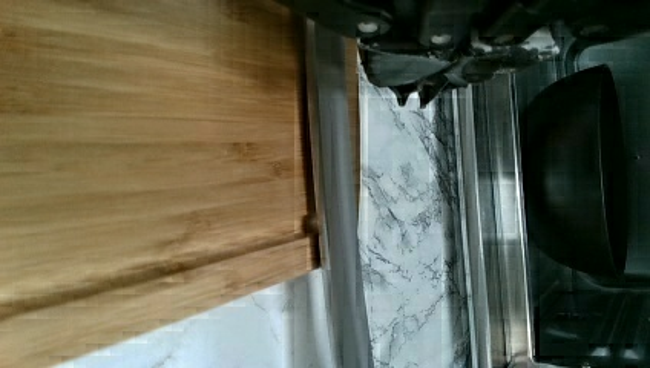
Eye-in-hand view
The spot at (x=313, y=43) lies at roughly 8 in from the camera.
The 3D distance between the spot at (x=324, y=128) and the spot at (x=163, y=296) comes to 3 in.
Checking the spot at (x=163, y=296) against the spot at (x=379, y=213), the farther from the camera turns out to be the spot at (x=379, y=213).
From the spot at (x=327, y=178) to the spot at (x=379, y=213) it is 4 in.
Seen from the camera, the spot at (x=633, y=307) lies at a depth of 16 in.
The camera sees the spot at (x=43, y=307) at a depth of 5 in.
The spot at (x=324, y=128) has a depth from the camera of 8 in.
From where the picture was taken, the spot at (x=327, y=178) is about 8 in away.
